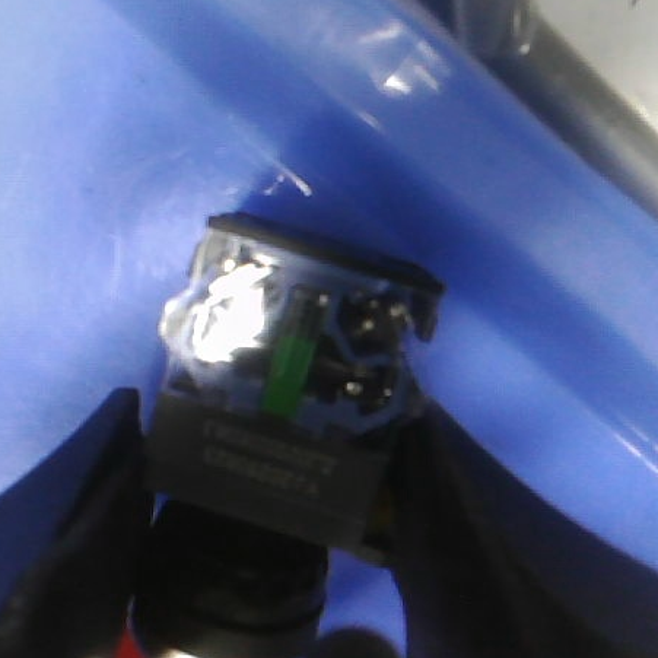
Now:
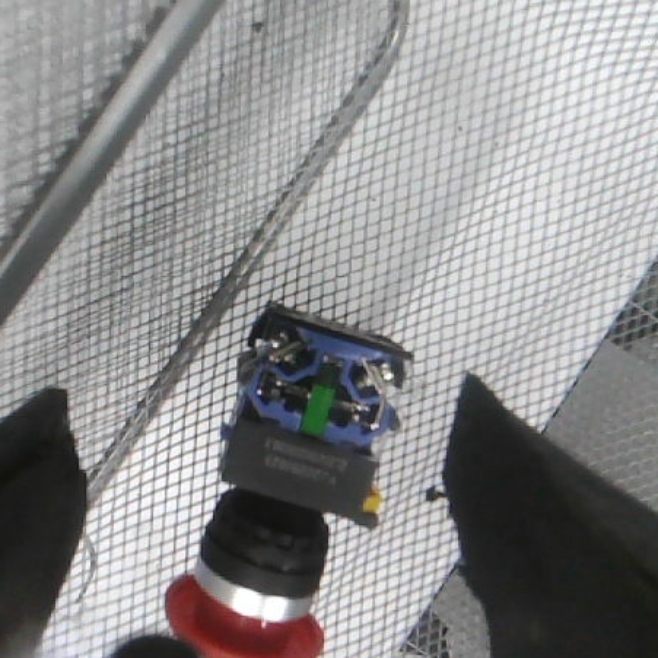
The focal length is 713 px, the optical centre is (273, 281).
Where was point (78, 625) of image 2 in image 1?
out of view
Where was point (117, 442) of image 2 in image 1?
out of view
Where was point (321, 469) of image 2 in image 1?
moved
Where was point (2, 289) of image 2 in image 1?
moved
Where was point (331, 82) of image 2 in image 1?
out of view
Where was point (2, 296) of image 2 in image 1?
moved
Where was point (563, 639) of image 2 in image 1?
on the gripper
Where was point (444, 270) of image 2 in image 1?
out of view
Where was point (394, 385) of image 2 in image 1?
moved
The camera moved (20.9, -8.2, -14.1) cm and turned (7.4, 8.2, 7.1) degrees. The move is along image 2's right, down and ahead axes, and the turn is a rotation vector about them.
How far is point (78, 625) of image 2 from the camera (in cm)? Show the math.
In image 1: out of view, so can't triangulate
Depth ≈ 27.1 cm
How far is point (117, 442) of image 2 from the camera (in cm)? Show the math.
In image 1: out of view, so can't triangulate
Depth ≈ 27.0 cm
